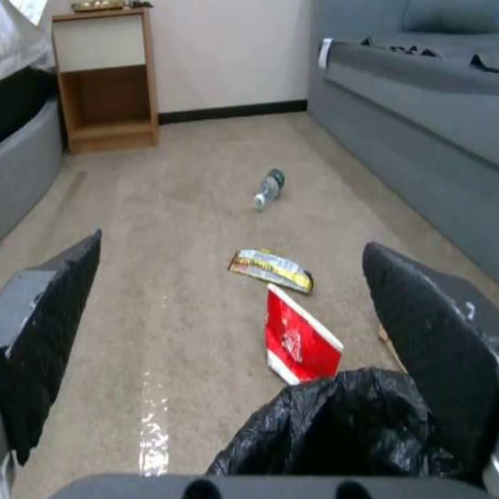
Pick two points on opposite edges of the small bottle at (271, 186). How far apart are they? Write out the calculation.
Physical size: about 14.2 cm
Endpoints: (258, 210), (280, 170)
Size in pixels = sqrt((280 - 258)^2 + (210 - 170)^2) = 46 px
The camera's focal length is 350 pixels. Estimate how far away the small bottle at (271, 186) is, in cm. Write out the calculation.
Distance from the camera = focal length * physical size / size in pixels = 350 * 14.2 / 46 = 108.0 cm
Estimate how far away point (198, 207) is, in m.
1.101
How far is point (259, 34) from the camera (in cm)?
176.9
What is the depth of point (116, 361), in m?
0.647
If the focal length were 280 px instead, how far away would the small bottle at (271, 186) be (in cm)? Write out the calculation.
Distance from the camera = focal length * physical size / size in pixels = 280 * 14.2 / 46 = 86.4 cm
